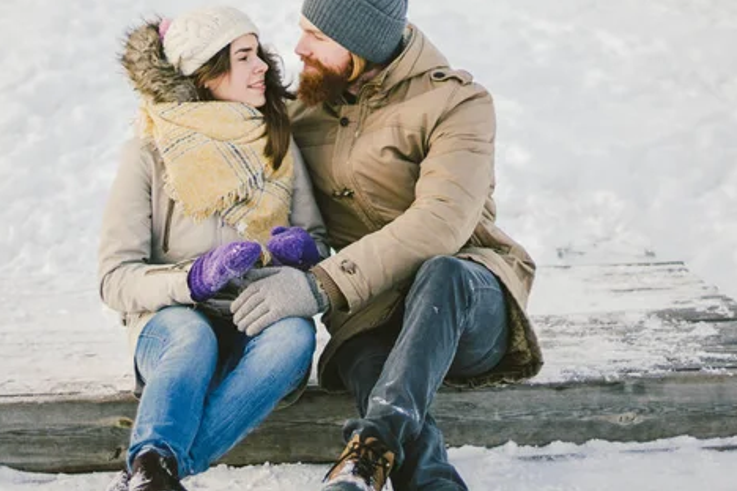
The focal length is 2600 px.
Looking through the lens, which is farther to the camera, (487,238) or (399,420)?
(487,238)

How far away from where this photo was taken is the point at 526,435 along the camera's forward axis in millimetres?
7896

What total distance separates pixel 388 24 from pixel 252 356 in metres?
1.28

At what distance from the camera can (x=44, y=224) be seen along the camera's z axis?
37.4 feet

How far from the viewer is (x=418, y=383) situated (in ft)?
21.8

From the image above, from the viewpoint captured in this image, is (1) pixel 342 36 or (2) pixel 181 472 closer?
(2) pixel 181 472

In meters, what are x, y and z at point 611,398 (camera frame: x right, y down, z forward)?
(0.74, 0.47, 7.89)

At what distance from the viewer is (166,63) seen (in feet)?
25.1

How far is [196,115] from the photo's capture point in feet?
24.7

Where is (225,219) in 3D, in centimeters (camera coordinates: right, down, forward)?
(-42, -8, 760)

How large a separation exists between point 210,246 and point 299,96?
2.10 feet

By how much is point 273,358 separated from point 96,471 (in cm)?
94

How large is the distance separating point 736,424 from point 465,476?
977 millimetres

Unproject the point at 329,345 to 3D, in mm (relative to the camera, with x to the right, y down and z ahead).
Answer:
(-112, 290, 7561)

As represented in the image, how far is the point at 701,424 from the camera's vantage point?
799 centimetres

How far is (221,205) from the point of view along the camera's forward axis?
753 cm

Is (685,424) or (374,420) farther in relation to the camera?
(685,424)

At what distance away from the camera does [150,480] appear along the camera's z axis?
6.31m

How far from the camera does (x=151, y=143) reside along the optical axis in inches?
300

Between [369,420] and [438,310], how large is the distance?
49 cm

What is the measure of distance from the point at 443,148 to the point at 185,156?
76 cm
